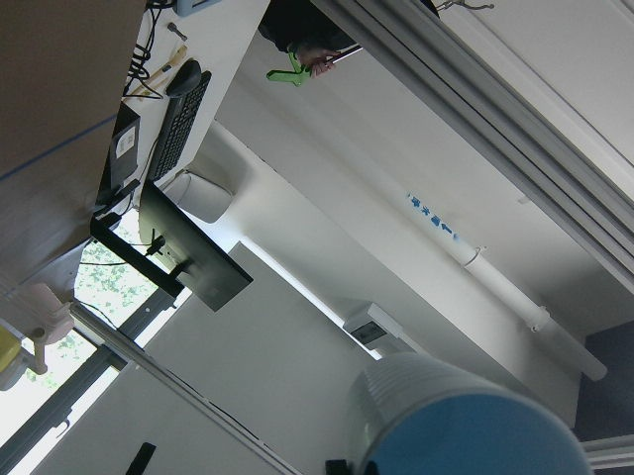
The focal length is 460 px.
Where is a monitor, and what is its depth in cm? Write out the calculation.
Position in the image: (192, 257)
Endpoints: (139, 207), (233, 297)
Apparent size = sqrt((233 - 139)**2 + (297 - 207)**2) = 130 px
True size ~ 31.1 cm
Depth = focal length * true size / apparent size = 460 * 31.1 / 130 = 110.0 cm
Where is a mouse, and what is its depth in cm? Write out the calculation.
Position in the image: (185, 79)
Endpoints: (168, 96), (199, 65)
Apparent size = sqrt((199 - 168)**2 + (96 - 65)**2) = 44 px
True size ~ 10.3 cm
Depth = focal length * true size / apparent size = 460 * 10.3 / 44 = 107.7 cm
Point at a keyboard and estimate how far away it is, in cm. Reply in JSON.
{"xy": [179, 119], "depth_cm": 125.1}
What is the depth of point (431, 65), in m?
0.43
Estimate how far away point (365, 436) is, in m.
0.20
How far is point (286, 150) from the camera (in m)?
2.47
